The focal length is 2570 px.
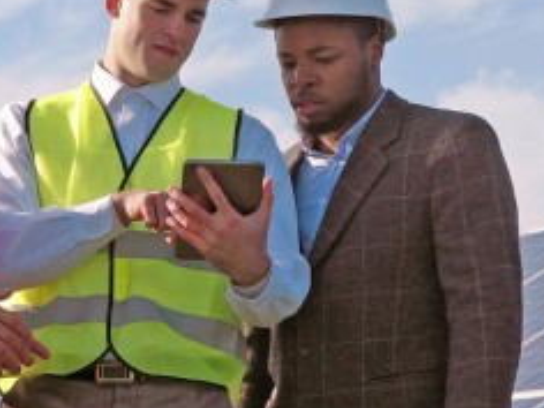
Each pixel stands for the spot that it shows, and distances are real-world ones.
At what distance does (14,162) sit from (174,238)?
46cm

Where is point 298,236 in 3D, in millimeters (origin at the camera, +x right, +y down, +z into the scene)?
(58, 71, 5719)

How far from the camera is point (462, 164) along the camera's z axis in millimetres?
5695

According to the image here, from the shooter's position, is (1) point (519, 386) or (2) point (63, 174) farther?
(1) point (519, 386)

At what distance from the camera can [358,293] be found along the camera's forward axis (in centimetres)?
570

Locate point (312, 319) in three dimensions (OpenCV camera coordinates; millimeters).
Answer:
(90, 258, 5770)

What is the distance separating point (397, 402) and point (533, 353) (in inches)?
214

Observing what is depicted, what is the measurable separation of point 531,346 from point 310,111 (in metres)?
5.49

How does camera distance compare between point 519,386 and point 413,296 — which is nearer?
point 413,296

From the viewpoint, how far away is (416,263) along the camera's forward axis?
5.72m

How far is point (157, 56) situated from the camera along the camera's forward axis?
541cm

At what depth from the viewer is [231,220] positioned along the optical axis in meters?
5.09

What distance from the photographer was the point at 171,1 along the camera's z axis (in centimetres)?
539

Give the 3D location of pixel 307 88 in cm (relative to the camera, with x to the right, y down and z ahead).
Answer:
(8, -26, 588)

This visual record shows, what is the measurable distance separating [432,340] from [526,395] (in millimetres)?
4727

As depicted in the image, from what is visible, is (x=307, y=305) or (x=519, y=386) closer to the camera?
(x=307, y=305)

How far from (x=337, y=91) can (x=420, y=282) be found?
0.49 meters

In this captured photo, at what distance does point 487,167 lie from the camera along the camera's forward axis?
5688mm

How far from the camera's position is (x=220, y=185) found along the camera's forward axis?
201 inches

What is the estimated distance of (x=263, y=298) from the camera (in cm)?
525

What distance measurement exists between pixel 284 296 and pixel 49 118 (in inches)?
25.7
